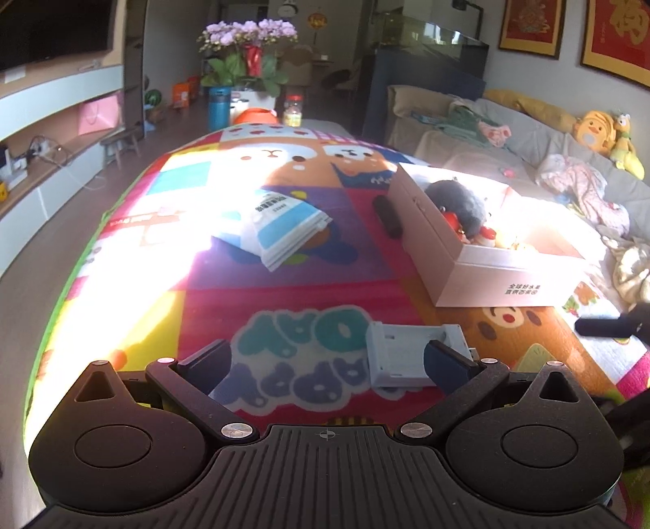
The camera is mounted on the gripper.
how far the blue-and-white pouch @ 280,224 from the colourful play mat @ 284,293
In cm, please.
6.4 cm

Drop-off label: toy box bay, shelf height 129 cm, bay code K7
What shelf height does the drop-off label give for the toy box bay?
The label gives a shelf height of 129 cm.

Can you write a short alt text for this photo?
A robot gripper reaches over a bright cartoon mat in a sunlit living room, with a pink box of toys beside a sofa.

The point @ 406,358 is how far from the camera? In cm, please.
20.2 cm

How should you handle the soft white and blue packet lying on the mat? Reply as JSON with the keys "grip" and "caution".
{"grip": "close gently across the middle of the packet", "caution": "avoid squeezing hard, as the soft packaging could crumple or tear"}

What's the distance from my viewpoint to point 521,150? In cm, please.
149.3 cm

Which has the larger depth value, the black plush toy @ 459,204 or the colourful play mat @ 284,293?
the black plush toy

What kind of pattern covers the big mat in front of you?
Colourful squares with cartoon animals

